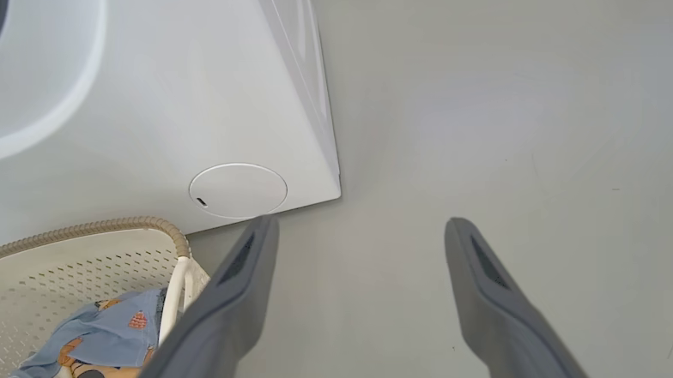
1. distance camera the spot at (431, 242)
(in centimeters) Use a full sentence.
The spot at (431, 242) is at a depth of 47 cm.
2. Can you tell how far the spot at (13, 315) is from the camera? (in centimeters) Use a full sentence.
From where the picture was taken, the spot at (13, 315) is about 47 cm away.
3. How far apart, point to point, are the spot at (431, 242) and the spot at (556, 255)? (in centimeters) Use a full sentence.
From the spot at (431, 242) to the spot at (556, 255) it is 13 cm.
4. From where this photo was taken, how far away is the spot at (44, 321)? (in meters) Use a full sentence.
The estimated depth of the spot at (44, 321) from the camera is 0.50 m.
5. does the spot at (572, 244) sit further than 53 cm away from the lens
no
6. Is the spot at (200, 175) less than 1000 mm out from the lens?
yes
